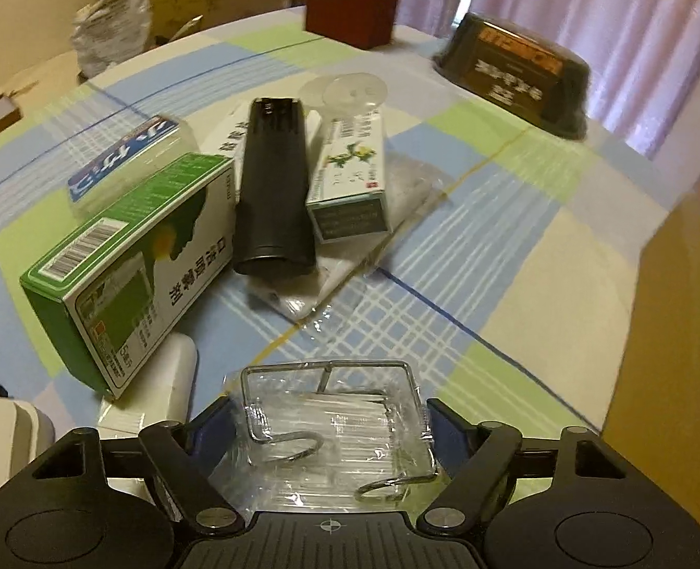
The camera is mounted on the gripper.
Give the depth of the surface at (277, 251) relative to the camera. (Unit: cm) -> 17.3 centimetres
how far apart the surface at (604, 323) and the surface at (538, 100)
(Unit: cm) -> 27.1 centimetres
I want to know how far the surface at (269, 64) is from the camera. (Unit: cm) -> 37.5 centimetres
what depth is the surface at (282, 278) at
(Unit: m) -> 0.191 metres
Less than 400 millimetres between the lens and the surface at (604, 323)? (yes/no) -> yes
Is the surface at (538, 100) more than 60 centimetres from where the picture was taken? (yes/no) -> no
